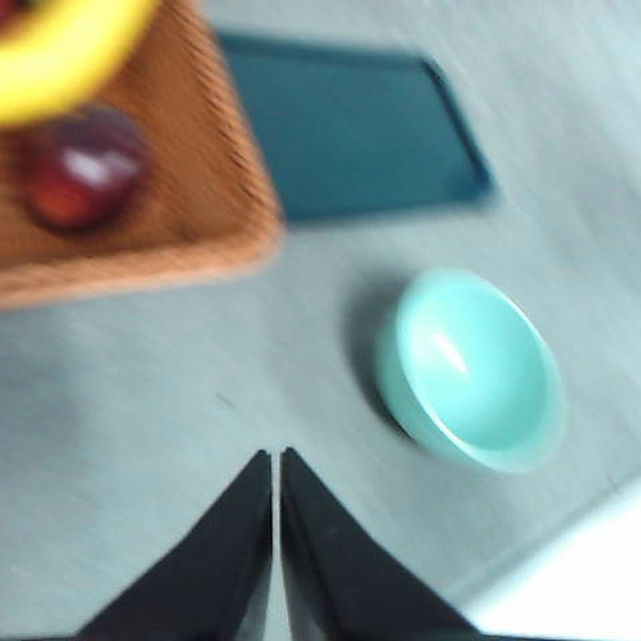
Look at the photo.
Could you estimate how far the plum located at (83, 166) is from the fingertips of the gripper? Answer in cm. 20.9 cm
